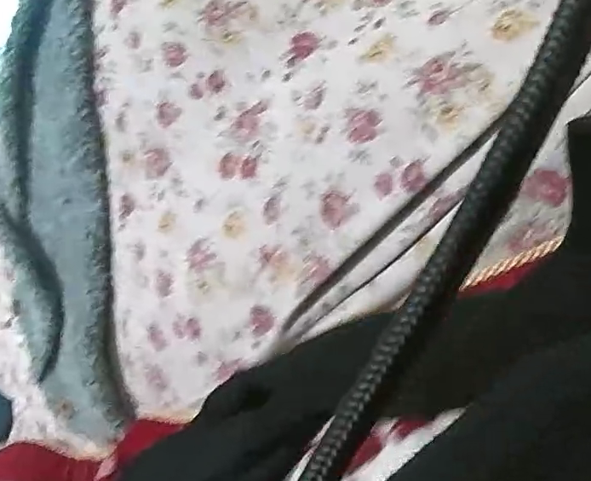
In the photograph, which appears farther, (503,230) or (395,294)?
(395,294)

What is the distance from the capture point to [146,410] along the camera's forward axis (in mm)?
575

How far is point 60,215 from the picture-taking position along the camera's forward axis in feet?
2.022

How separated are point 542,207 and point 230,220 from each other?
0.253 metres

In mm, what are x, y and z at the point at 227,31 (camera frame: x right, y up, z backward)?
(-68, 189, -443)

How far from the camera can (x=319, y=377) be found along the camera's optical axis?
0.290 meters

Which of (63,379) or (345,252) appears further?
(63,379)

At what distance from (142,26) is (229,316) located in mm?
307

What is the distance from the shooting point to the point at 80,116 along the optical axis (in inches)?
21.63

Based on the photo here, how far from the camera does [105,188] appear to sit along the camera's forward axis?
57.2cm

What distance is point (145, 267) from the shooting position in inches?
21.08

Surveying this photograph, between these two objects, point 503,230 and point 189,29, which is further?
point 189,29

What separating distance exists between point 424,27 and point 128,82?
1.025 ft

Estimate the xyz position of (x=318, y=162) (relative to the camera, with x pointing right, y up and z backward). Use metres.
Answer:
(0.015, 0.057, -0.385)

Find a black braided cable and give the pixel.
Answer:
[510, 147]

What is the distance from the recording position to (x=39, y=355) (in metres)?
0.685

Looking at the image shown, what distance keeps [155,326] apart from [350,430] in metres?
0.499

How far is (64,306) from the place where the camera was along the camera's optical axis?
63.5 cm
